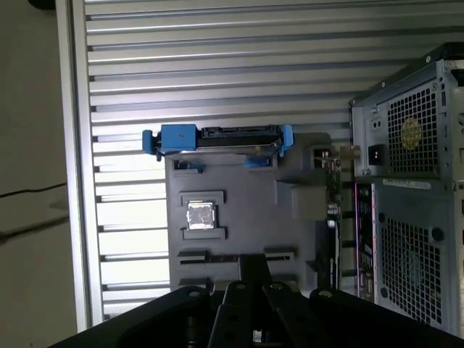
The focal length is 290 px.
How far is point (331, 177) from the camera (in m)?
0.318
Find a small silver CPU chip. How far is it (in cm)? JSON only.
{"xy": [200, 212], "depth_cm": 35.9}
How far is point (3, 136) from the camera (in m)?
1.157
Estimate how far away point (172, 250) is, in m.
0.371
